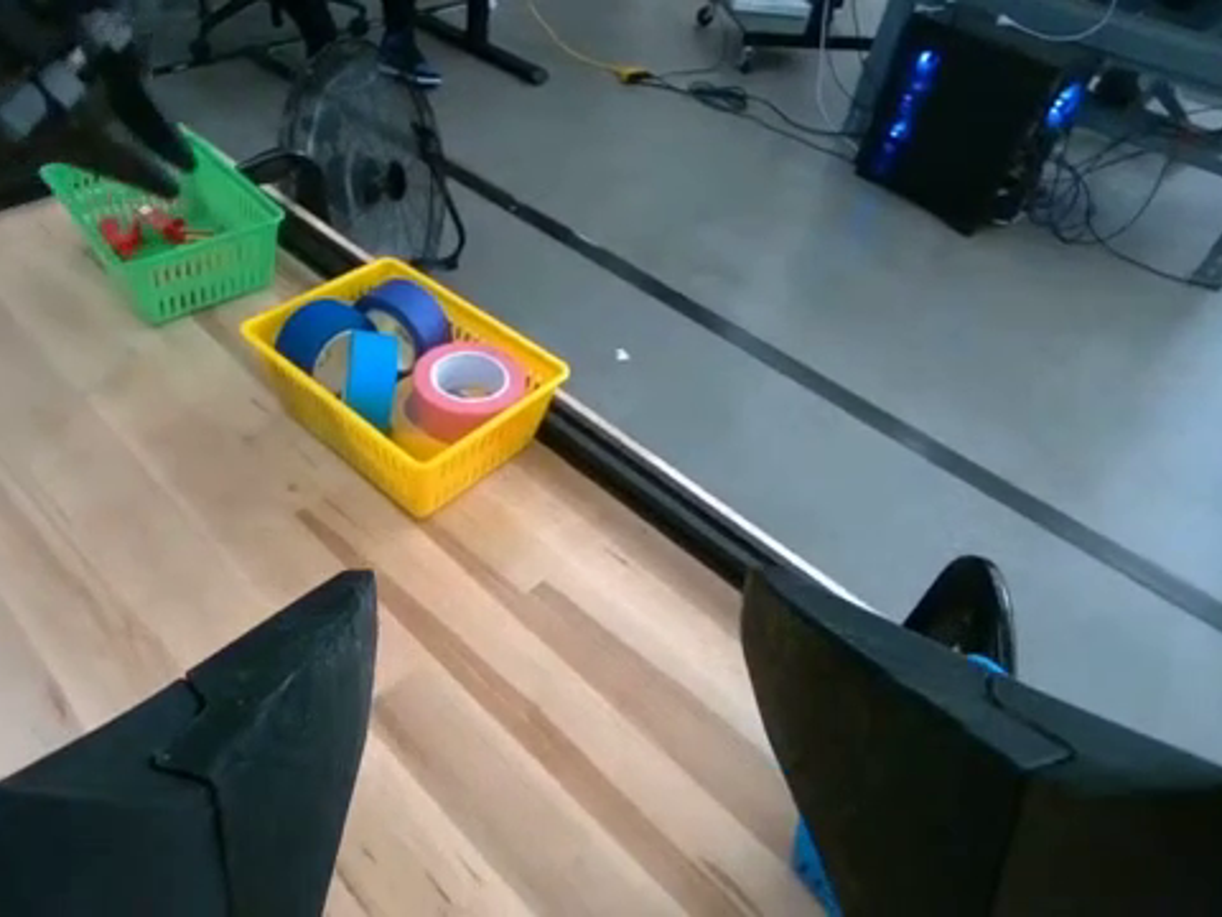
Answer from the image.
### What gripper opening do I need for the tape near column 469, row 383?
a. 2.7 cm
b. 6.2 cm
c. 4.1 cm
b

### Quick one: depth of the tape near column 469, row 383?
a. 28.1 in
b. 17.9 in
b

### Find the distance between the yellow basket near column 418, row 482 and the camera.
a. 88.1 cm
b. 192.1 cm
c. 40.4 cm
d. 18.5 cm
c

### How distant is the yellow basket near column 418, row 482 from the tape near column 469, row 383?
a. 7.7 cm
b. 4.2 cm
a

